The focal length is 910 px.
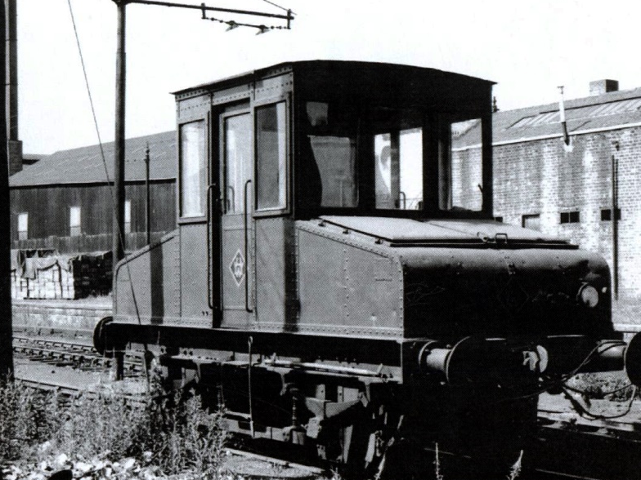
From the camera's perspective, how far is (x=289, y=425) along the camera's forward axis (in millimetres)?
7890

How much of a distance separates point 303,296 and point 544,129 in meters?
22.2

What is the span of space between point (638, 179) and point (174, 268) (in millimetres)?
19010

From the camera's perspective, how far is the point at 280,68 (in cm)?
770

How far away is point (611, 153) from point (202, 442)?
804 inches

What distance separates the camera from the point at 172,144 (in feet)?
144

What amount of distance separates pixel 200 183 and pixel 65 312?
59.6 ft

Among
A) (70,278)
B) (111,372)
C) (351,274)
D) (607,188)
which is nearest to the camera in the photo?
(351,274)

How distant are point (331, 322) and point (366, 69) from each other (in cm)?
219

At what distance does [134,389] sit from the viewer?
11497mm

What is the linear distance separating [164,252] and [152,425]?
1824mm

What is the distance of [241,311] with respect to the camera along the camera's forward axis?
321 inches

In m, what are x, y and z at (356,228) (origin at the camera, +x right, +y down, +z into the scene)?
(0.28, -0.09, 7.11)

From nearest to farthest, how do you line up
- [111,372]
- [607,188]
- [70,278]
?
[111,372] → [607,188] → [70,278]

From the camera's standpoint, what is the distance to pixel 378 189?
25.7 ft

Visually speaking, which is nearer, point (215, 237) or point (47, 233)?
point (215, 237)

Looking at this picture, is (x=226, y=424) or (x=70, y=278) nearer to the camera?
(x=226, y=424)

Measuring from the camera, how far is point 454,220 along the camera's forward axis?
806cm

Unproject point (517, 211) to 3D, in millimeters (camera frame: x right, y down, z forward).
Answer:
(6154, -879, 28361)

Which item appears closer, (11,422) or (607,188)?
(11,422)

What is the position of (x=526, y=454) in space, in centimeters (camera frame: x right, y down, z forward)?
(184, 192, 812)

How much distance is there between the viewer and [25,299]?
36.5 meters

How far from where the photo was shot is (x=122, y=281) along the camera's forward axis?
33.4 feet
